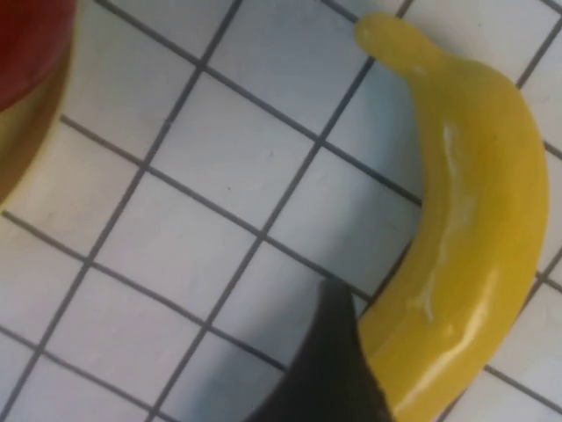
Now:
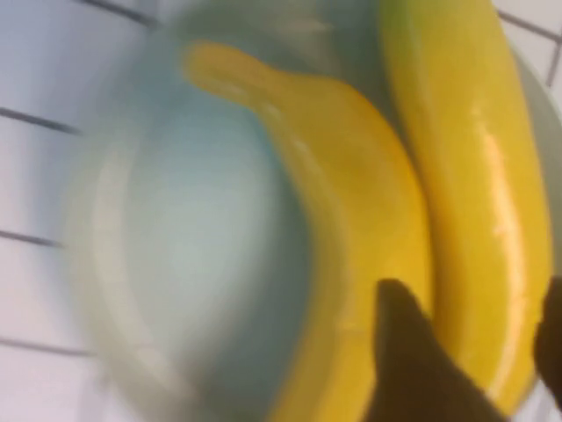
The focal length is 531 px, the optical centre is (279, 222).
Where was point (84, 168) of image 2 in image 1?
out of view
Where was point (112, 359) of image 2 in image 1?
out of view
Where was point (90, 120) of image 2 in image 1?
out of view
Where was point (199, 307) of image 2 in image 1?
out of view
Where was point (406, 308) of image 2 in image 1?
on the gripper
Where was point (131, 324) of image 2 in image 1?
out of view
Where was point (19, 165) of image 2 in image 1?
out of view
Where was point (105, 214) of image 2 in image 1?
out of view
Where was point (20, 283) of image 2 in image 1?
out of view
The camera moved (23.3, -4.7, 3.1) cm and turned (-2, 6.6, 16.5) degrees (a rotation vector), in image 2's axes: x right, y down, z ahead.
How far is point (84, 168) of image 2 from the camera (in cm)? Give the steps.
Match in image 1: out of view, so can't triangulate
Depth ≈ 19.6 cm
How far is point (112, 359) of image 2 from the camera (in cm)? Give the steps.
Match in image 1: out of view, so can't triangulate
Depth ≈ 22.0 cm
